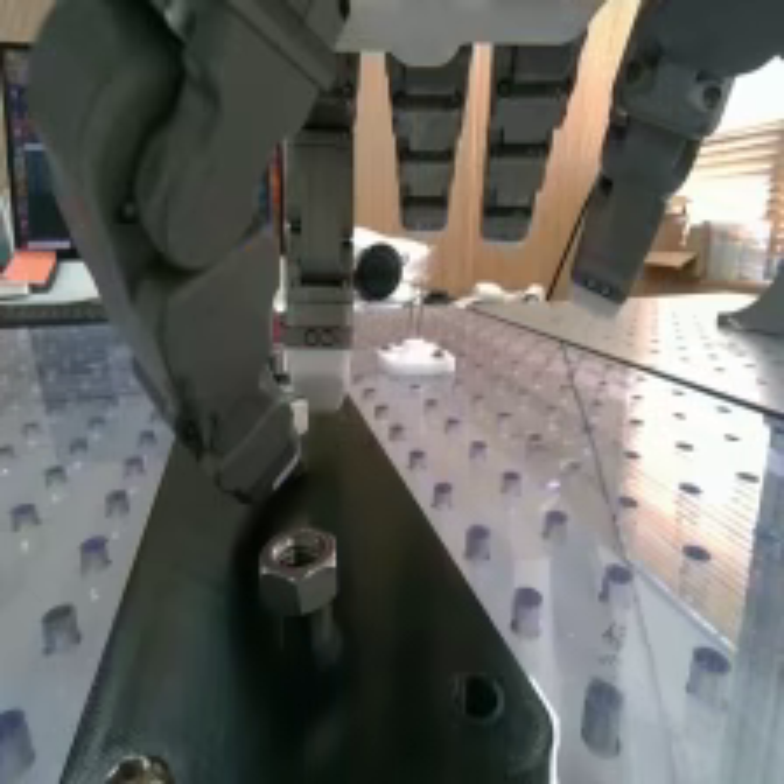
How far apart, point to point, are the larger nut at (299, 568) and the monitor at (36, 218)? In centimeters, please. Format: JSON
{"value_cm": 117.8}
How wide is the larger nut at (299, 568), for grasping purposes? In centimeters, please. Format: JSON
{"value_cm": 1.2}
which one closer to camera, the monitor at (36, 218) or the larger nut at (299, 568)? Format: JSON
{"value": "larger nut"}
